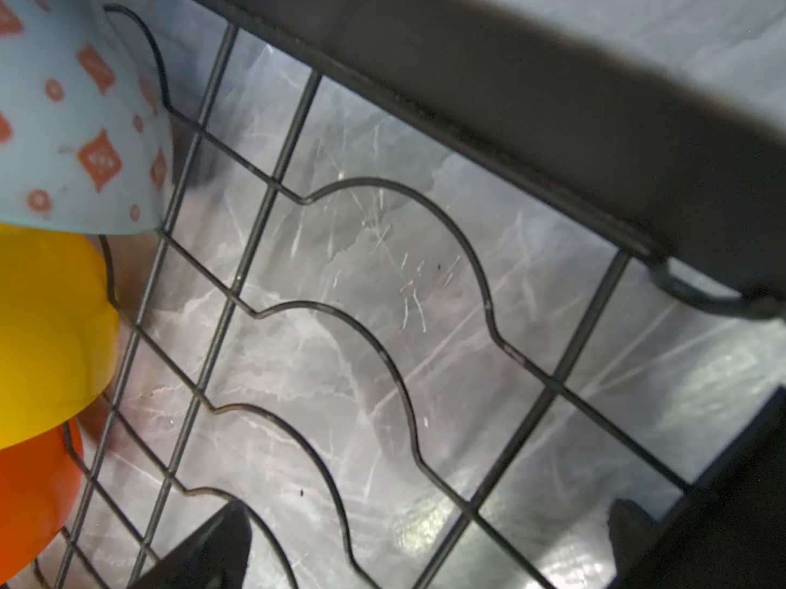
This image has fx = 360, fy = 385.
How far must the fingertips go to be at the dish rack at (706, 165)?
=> approx. 10.6 cm
